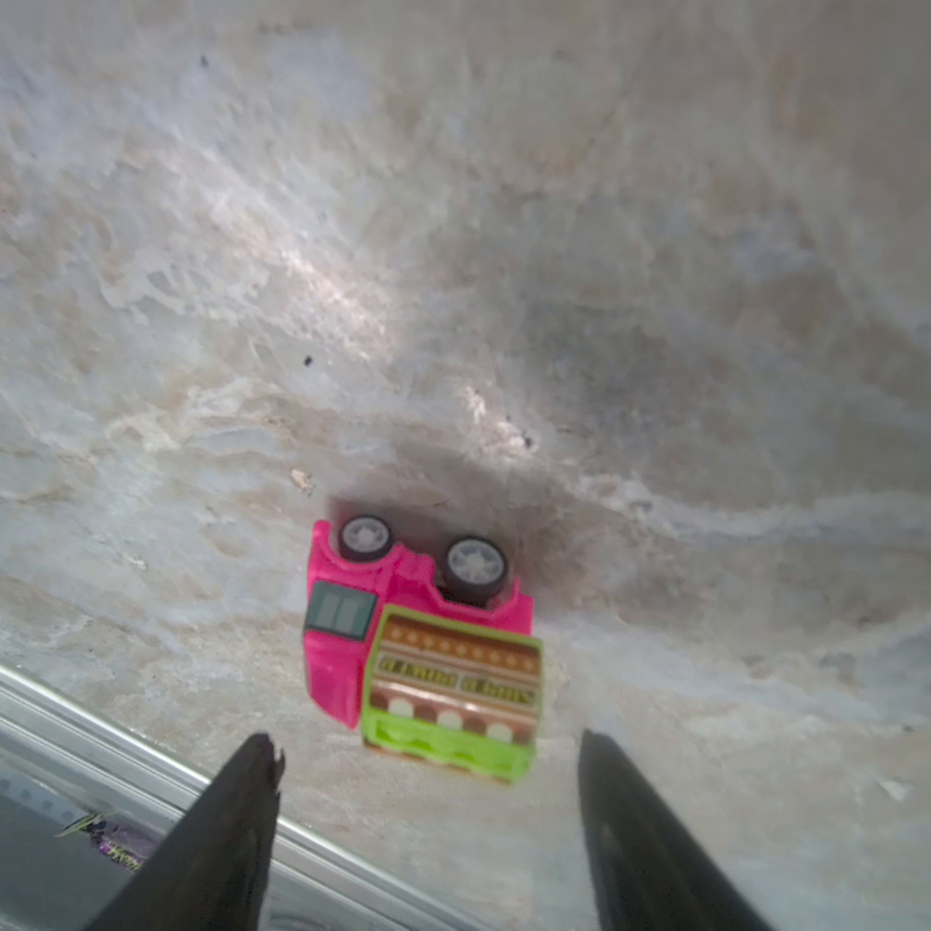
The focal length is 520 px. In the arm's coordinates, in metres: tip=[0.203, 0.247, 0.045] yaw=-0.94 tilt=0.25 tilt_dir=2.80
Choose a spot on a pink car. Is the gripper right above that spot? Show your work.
Pink car: at (423, 651)
Going straight down, the gripper lands at: (420, 762)
Error right in the picture: about -0.002 m
Error up in the picture: about 0.020 m
Picture right, in the arm's axes = (cos(yaw), sin(yaw)) = (cos(-0.94), sin(-0.94)) = (0.590, -0.808)
Picture up, in the arm's axes = (-sin(yaw), cos(yaw)) = (0.808, 0.590)
Move = error right * picture right + error up * picture up = -0.002 * (0.590, -0.808) + 0.020 * (0.808, 0.590) = (0.015, 0.013) m
Target = tip + move = (0.203, 0.247) + (0.015, 0.013) = (0.218, 0.260) m
Length of the move = sqrt(0.015^2 + 0.013^2) = 0.01985 m
Lined up (within 0.02 m)? 0.01985 < 0.02, so yes
